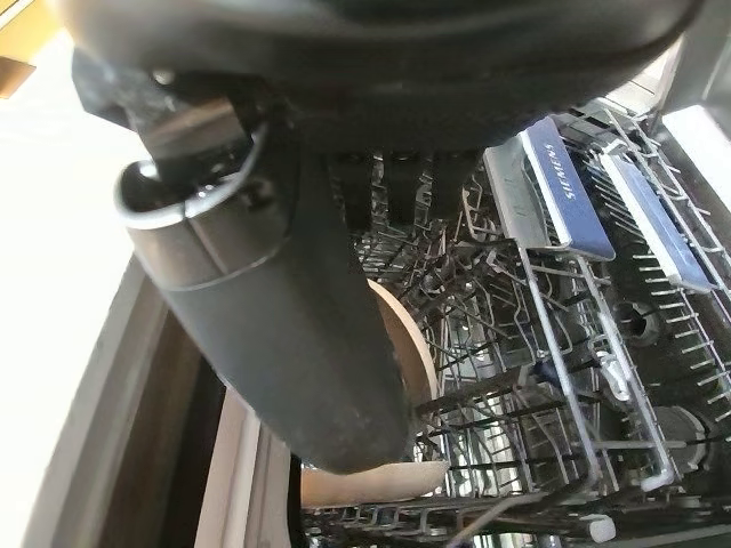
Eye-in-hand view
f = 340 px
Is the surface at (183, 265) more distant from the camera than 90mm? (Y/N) N
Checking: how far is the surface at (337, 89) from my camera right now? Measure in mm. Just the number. 54
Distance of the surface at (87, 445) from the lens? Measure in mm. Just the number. 99
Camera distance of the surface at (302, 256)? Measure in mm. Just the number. 65
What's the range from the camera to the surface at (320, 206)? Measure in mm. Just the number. 67
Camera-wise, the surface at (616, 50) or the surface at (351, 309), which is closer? surface at (616, 50)
